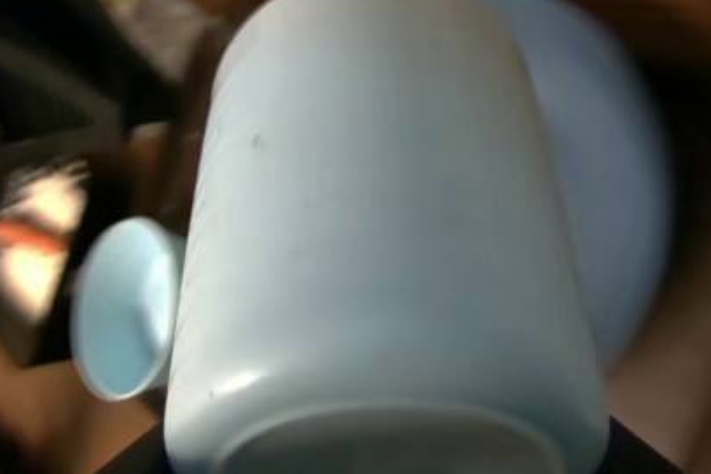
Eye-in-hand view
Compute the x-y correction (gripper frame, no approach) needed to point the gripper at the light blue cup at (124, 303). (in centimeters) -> Left 18.5 cm, down 15.0 cm
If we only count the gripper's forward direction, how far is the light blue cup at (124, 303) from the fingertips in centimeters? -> ~29.7 cm
